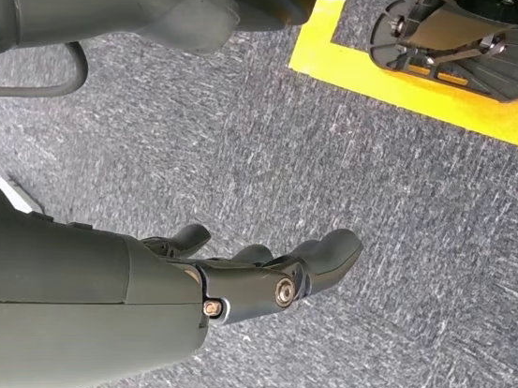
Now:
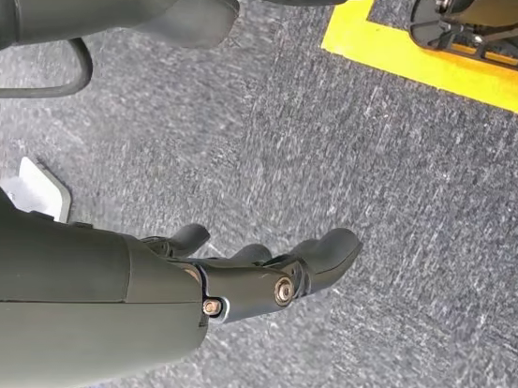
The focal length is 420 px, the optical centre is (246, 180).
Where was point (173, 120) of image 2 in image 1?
[147, 136]
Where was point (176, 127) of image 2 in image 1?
[149, 144]
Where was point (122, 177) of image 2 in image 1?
[95, 193]
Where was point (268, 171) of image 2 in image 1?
[239, 186]
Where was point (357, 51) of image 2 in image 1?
[322, 70]
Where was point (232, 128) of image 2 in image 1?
[204, 144]
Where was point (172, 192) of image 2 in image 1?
[146, 207]
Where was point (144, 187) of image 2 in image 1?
[118, 203]
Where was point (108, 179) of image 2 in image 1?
[81, 195]
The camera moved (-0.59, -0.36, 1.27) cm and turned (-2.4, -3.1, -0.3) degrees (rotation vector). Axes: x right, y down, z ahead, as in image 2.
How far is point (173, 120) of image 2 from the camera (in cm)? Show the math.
Same point in image 1: (147, 136)
Lens distortion: small
Corrected for the turn = (147, 136) rotated by (2.4, 3.1, 0.3) degrees = (171, 118)
Disparity in x = 171 - 173 = -2 px, too small to triangulate
Estimated depth ~ 53.3 cm
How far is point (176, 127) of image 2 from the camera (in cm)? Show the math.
Same point in image 1: (149, 144)
Lens distortion: small
Corrected for the turn = (149, 144) rotated by (2.4, 3.1, 0.3) degrees = (173, 126)
Disparity in x = 173 - 176 = -3 px, too small to triangulate
Estimated depth ~ 53.3 cm
